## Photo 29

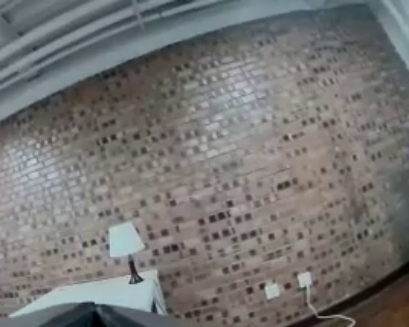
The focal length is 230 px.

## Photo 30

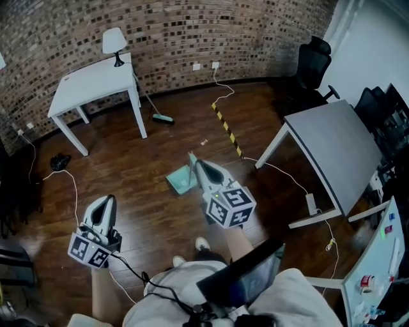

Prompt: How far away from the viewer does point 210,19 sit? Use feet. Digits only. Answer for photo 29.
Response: 6.2

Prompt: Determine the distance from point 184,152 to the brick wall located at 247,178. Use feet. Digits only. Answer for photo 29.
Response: 1.5

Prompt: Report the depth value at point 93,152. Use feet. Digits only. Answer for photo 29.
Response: 5.1

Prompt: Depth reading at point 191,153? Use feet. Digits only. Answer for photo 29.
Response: 5.4

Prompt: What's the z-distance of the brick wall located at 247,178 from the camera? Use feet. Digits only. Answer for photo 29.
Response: 5.5

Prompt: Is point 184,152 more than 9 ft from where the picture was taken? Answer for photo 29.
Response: no

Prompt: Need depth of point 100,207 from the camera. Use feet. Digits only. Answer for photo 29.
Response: 4.9

